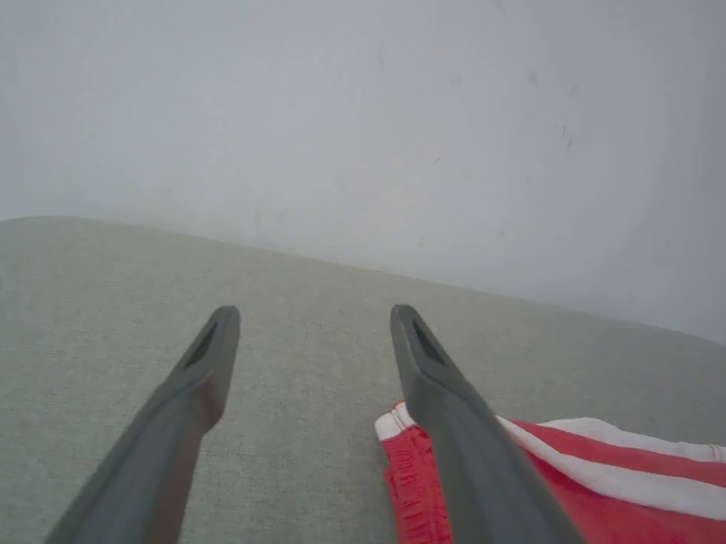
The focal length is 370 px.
* **the garment at pixel (603,483) depth from viewpoint (cm):** 24.4
* **the point at (675,193) depth value (cm):** 62.9
* **the point at (674,98) distance to camera (cm):** 53.9
* **farther item, the point at (612,88) vs the point at (685,514):** point at (612,88)
* **the point at (525,61) vs the point at (267,483) closest:** point at (267,483)
* **lens-to-point at (629,242) distance (cm):** 67.7
